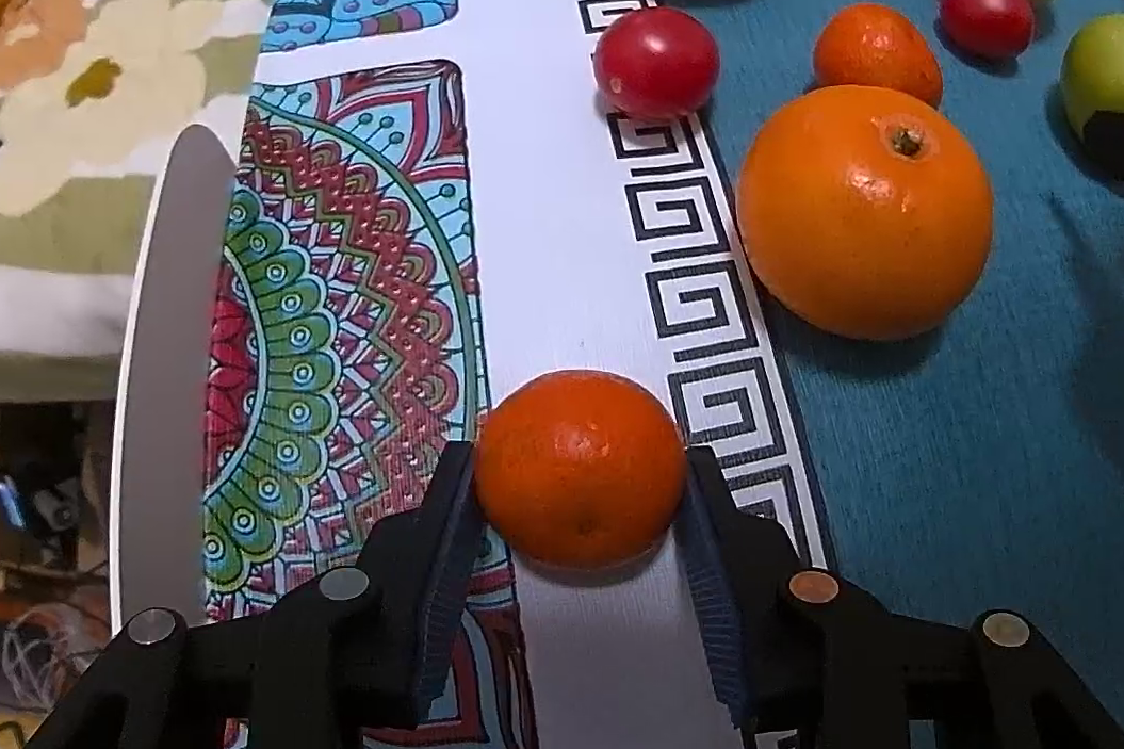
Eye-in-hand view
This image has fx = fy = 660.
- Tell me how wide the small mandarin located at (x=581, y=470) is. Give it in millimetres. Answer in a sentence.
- The small mandarin located at (x=581, y=470) is roughly 36 mm across.
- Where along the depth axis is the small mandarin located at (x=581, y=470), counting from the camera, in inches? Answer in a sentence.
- The range from the camera to the small mandarin located at (x=581, y=470) is 4.0 in.
